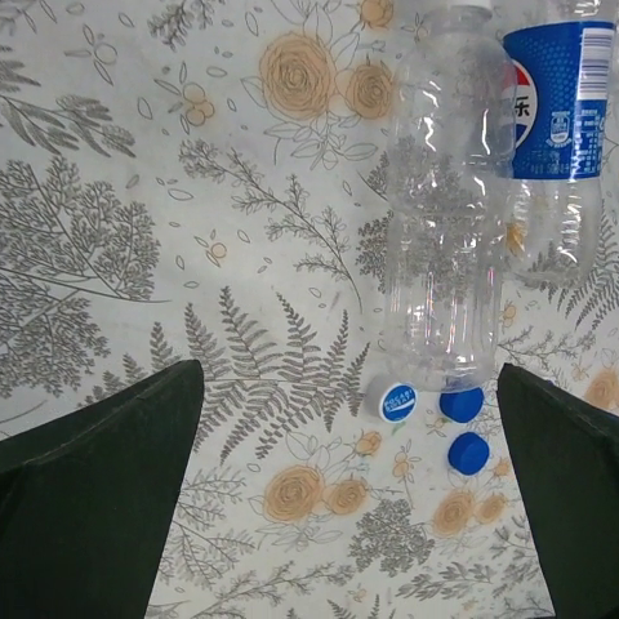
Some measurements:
Hey, is the blue cap near (470,451) within 20 cm of your fingertips right now?
no
Would the bottle near (561,57) remain out ahead of the end effector after it moves 7.7 cm forward?
yes
Do you need to move left to be aligned with the bottle near (561,57)?
no
